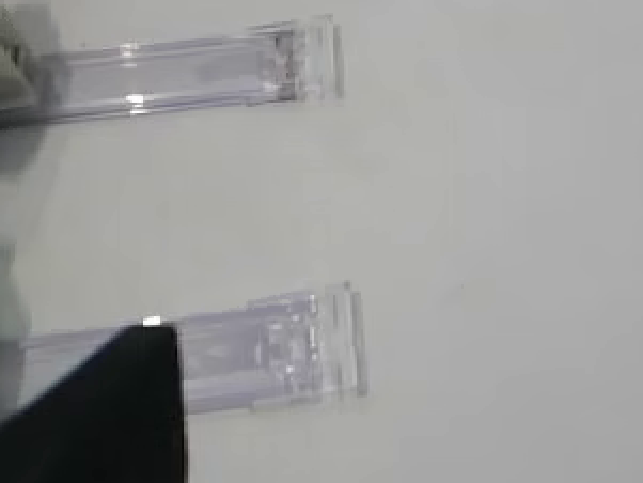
### Given 700 millimeters, is pixel (253,37) nearer the camera than that?
Yes

### Has pixel (421,306) got more than 520 millimeters of space between it and the camera?
No

### How far away from the viewer does pixel (133,13) sit? Tell me briefly.
447 millimeters.

### Please compute the straight-line distance between pixel (253,37) and pixel (421,306). Answer in a sentence.
I'd say 144 millimeters.

### Depth to pixel (223,88), please. Tell me briefly.
Estimated at 420 millimeters.

